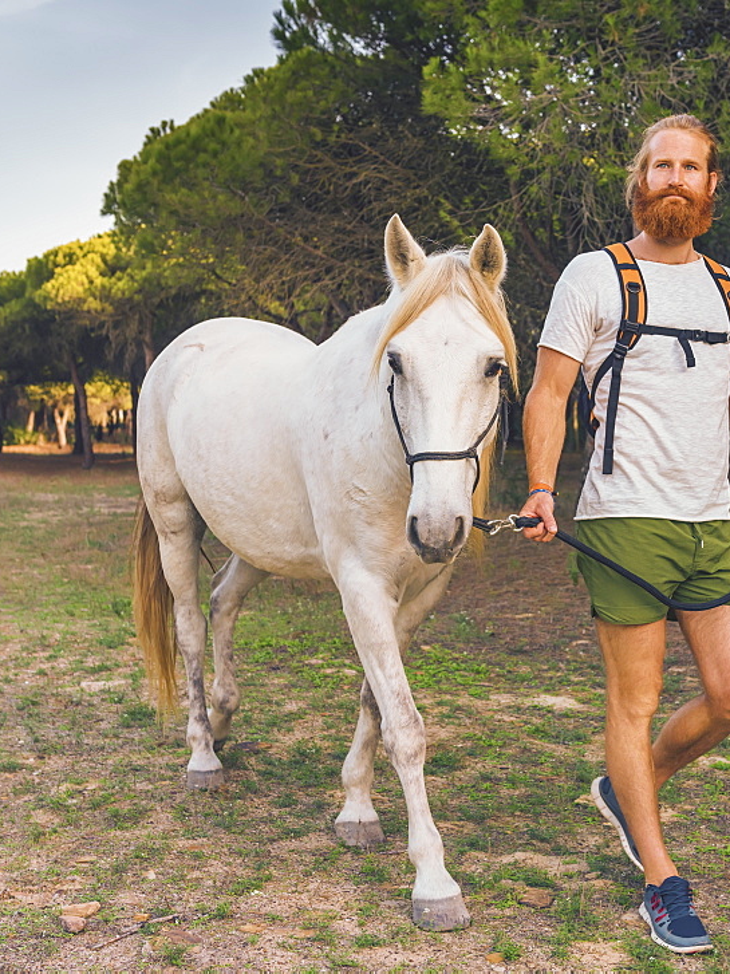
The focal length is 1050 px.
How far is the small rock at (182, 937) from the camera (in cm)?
299.6
